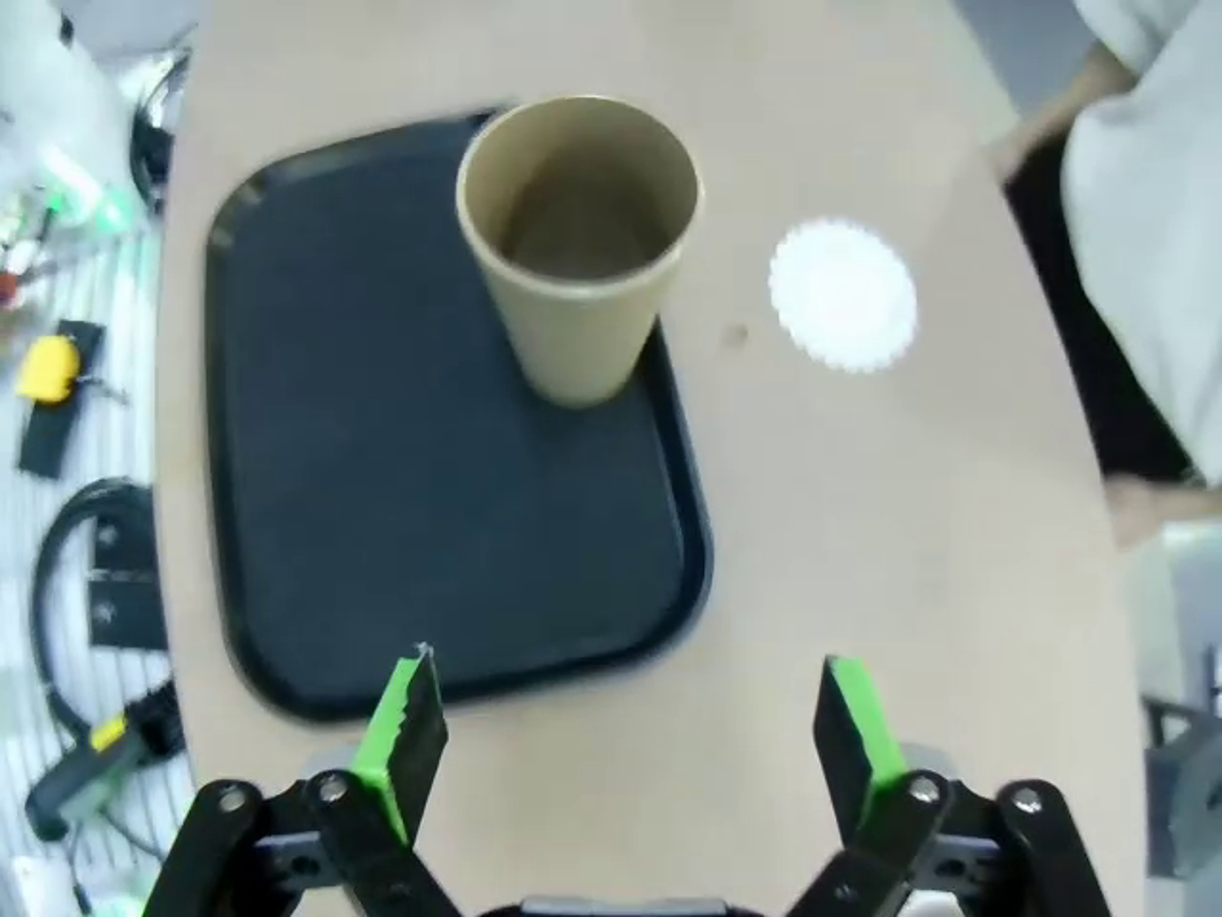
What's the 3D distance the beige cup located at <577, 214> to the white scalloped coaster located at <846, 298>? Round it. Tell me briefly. Approximately 7 inches.
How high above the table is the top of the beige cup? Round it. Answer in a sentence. It reaches 6 inches.
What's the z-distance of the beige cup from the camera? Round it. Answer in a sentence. It's roughly 12 inches from the lens.
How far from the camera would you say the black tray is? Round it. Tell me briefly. Around 14 inches.
